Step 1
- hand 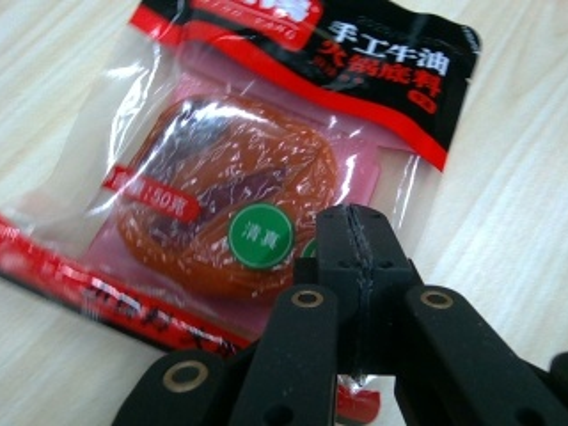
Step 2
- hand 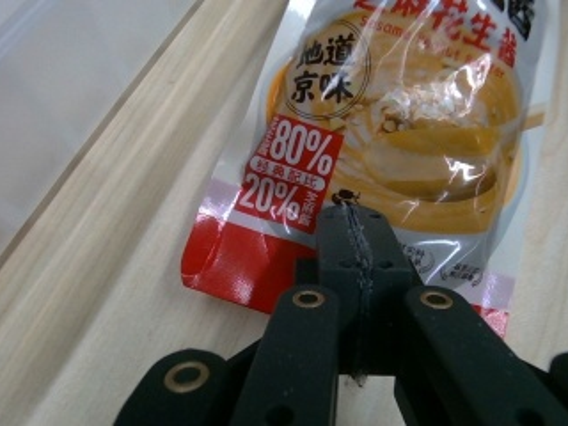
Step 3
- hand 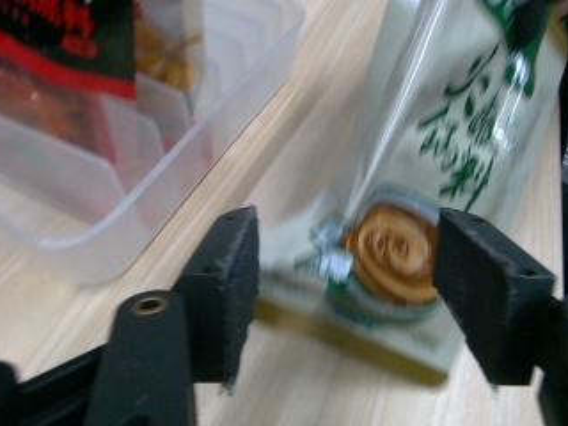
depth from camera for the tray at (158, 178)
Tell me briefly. Its depth is about 17.6 centimetres.
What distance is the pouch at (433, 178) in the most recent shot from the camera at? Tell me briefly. Maybe 15.2 centimetres.
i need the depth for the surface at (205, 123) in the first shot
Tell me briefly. That's 12.5 centimetres.
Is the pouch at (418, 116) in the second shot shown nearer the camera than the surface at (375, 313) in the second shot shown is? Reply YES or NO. NO
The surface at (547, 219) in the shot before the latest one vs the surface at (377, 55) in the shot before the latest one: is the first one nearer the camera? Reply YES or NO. NO
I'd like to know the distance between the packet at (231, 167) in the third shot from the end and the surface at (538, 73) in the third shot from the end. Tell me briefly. Close to 13.0 centimetres.
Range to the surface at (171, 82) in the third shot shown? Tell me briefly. About 19.3 centimetres.
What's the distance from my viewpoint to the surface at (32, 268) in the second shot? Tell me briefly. Roughly 11.3 centimetres.
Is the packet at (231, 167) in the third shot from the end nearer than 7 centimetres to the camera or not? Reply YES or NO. NO
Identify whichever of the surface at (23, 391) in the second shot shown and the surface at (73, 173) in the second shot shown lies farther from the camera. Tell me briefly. The surface at (73, 173) in the second shot shown is further away.
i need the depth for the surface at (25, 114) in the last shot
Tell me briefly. 17.0 centimetres, roughly.
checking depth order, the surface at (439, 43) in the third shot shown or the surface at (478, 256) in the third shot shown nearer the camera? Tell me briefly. The surface at (478, 256) in the third shot shown is closer.
